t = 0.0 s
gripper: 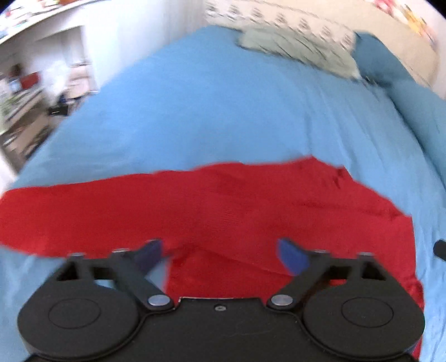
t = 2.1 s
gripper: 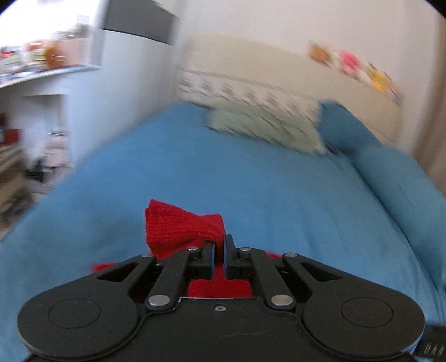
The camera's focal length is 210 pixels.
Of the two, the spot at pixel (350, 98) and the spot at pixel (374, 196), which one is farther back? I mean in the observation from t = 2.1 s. the spot at pixel (350, 98)
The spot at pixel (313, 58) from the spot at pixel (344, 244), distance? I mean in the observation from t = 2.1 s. approximately 132.4 cm
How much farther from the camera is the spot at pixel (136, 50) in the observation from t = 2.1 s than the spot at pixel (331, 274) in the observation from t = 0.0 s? 75.0 cm
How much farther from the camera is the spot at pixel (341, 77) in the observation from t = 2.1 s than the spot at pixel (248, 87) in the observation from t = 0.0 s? 59.3 cm
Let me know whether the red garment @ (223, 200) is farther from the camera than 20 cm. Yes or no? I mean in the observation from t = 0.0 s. yes
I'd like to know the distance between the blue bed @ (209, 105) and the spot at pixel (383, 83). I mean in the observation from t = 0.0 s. approximately 121.4 cm
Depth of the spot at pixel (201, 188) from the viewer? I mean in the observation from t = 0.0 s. approximately 31.1 cm
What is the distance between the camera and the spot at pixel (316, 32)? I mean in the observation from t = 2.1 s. approximately 106.1 cm
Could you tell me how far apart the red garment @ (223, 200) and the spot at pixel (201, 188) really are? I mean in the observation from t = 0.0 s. approximately 3.8 cm
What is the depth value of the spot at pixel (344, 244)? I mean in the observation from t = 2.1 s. approximately 49.5 cm
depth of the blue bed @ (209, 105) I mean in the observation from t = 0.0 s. approximately 46.3 cm
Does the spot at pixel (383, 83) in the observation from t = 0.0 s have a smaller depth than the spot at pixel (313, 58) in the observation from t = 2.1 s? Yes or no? yes
